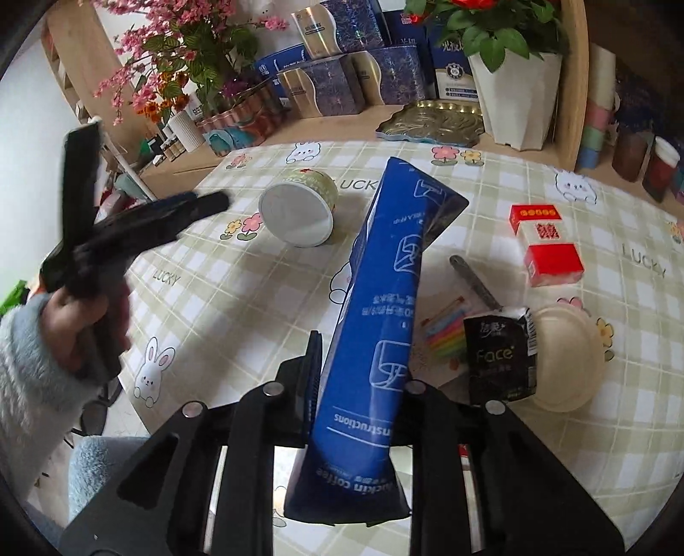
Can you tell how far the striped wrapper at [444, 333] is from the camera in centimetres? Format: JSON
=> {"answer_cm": 19.0}
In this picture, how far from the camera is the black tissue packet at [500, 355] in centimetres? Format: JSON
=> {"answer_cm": 14.6}
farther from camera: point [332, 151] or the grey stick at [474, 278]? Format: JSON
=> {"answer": "point [332, 151]"}
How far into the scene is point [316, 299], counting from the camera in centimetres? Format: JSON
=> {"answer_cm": 26.0}
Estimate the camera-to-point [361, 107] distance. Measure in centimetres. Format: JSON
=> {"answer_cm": 58.7}
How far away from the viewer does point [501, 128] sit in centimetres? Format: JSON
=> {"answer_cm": 33.6}
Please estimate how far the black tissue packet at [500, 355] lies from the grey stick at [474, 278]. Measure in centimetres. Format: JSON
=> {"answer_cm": 7.9}
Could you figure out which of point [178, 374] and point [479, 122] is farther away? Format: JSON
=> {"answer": "point [479, 122]"}
